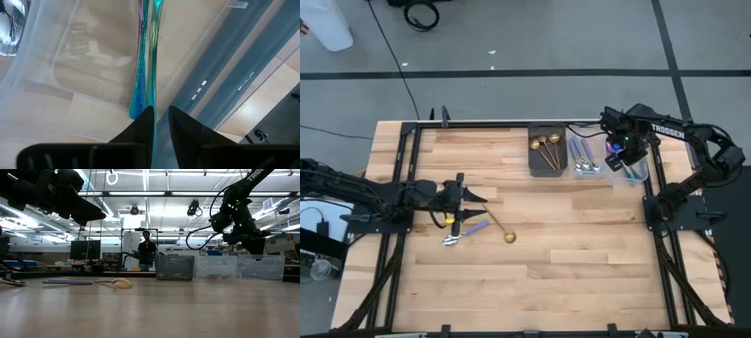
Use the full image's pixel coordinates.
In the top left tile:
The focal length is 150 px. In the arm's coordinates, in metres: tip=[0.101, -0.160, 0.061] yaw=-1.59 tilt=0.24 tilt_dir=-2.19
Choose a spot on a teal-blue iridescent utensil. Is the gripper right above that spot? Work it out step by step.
Teal-blue iridescent utensil: pixel (141, 68)
Going straight down, the gripper lands at: (148, 76)
Gap right in the image ≈ -0.007 m
Gap up in the image ≈ 0.008 m
Image right, in the arm's axes = (cos(yaw), sin(yaw)) = (cos(-1.59), sin(-1.59)) = (-0.019, -1.000)
Image up, in the arm's axes = (-sin(yaw), cos(yaw)) = (1.000, -0.019)
Move = gap right × image right + gap up × image up = -0.007 × (-0.019, -1.000) + 0.008 × (1.000, -0.019) = (0.008, 0.007) m
Goal = tip + move = (0.101, -0.160) + (0.008, 0.007) = (0.109, -0.153) m
Length of the move = √(0.008² + 0.007²) = 0.011 m
Lined up (within 0.02 m)? 0.011 < 0.02, so yes
